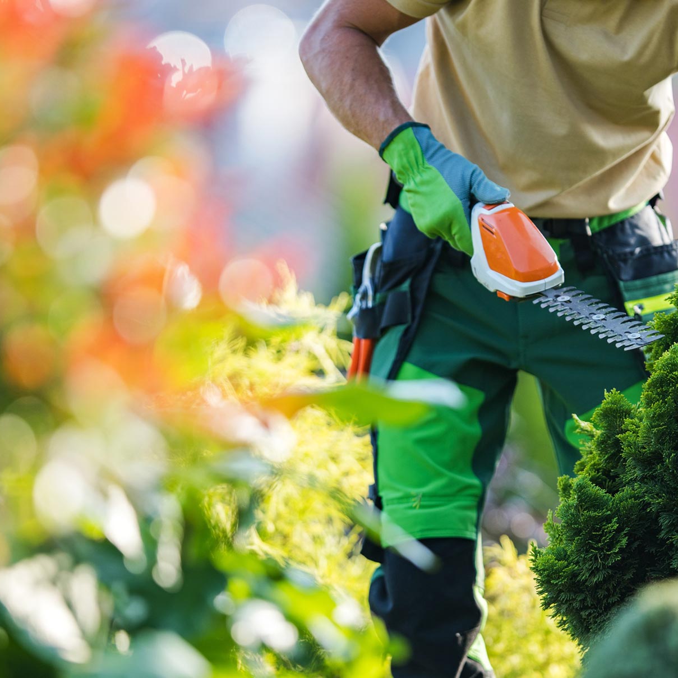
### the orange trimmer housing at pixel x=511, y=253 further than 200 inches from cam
no

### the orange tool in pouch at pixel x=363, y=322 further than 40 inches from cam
yes

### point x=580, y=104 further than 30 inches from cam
yes

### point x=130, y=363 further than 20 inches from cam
yes

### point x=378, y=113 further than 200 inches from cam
no

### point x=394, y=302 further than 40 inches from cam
yes

